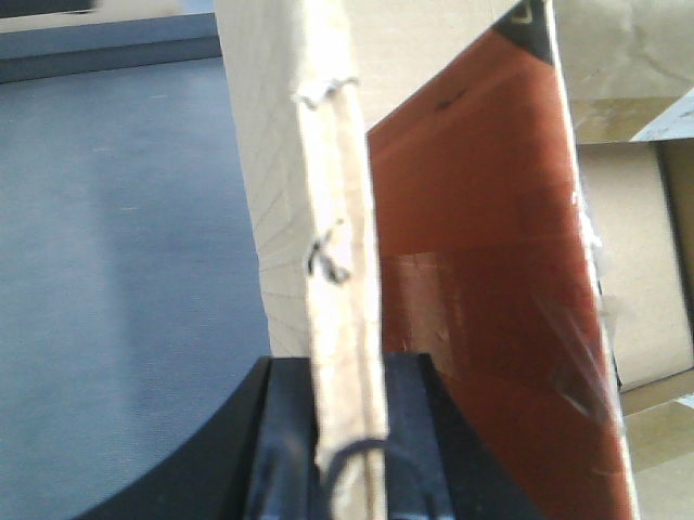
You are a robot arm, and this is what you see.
By my estimate, the cardboard box at (326,163) is 3.2 inches from the camera.
By my estimate, pixel (242,428) is 3.2 inches from the camera.
By my estimate, the reddish-brown panel at (477,272) is 5.8 inches from the camera.
By my estimate, pixel (426,38) is 11.0 inches from the camera.
